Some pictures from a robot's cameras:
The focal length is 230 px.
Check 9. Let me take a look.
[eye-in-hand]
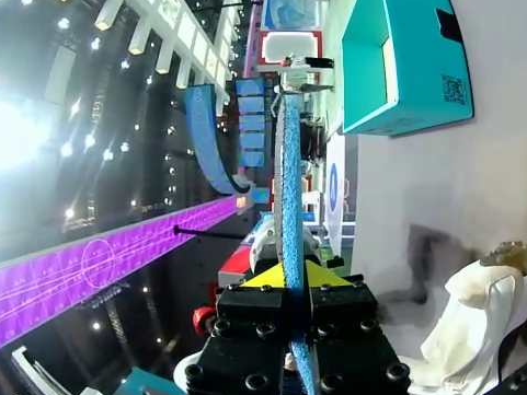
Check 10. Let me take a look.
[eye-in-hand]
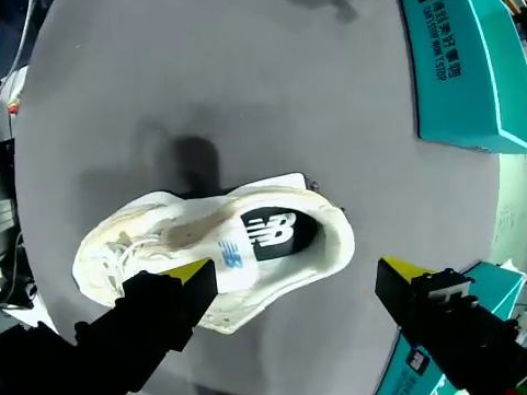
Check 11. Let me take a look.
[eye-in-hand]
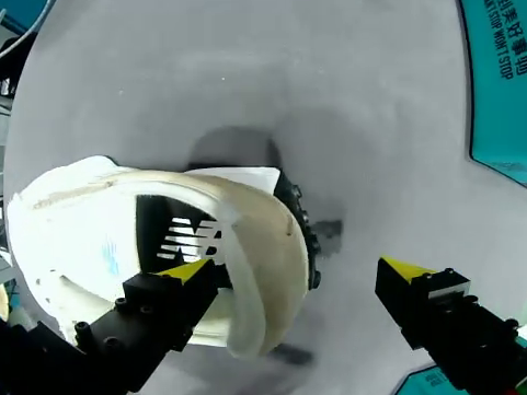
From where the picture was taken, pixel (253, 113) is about 0.6 feet away.
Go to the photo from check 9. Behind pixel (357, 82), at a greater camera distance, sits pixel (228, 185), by 26.0 feet.
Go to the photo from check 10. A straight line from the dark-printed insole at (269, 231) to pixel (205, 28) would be 0.8 feet long.
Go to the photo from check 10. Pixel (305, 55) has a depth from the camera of 0.8 feet.
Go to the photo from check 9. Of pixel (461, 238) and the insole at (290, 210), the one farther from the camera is pixel (461, 238).
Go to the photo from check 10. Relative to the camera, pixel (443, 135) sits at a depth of 0.8 feet.
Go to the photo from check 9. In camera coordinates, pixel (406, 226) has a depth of 1.6 feet.
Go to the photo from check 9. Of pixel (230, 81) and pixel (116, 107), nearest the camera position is pixel (116, 107).
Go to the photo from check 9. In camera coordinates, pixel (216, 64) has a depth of 26.1 feet.
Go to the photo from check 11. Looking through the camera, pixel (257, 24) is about 0.5 feet away.
